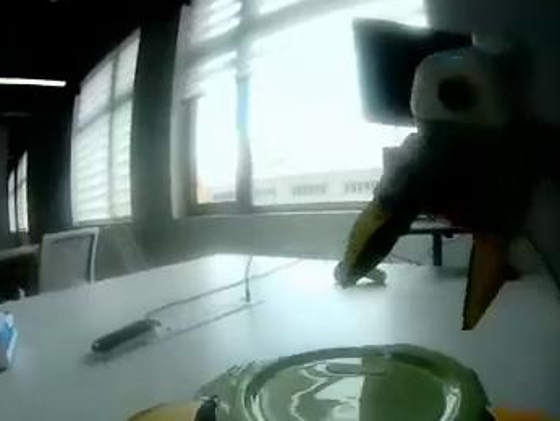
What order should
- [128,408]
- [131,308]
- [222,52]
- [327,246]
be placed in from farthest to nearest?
1. [222,52]
2. [327,246]
3. [131,308]
4. [128,408]

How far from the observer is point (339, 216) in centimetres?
156.3

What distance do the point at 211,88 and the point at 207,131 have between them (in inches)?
11.97

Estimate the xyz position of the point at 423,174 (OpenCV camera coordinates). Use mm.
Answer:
(102, -29, 234)

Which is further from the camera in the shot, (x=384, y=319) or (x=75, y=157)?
(x=75, y=157)

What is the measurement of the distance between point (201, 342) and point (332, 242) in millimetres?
1184

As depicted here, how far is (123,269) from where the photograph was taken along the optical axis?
1.634 meters

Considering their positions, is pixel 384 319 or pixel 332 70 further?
pixel 332 70

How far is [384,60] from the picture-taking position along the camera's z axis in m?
0.949

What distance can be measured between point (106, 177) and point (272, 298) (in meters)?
3.167

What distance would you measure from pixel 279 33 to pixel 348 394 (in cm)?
206.2

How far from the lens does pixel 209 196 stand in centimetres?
232.0

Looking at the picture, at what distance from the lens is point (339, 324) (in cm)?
51.1

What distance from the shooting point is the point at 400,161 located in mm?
246

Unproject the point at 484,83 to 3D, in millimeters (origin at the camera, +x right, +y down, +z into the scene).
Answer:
(126, -88, 183)

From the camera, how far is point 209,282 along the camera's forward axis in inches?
34.72

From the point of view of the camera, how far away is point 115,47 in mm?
3233

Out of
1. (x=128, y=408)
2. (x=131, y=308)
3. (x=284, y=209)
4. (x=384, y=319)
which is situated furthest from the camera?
(x=284, y=209)

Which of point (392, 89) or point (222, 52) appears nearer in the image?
point (392, 89)

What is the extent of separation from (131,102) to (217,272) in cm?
240.9

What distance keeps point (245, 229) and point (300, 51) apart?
3.447ft

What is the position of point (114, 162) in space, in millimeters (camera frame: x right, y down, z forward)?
(-1654, -518, 3120)

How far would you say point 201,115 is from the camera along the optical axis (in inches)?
92.08
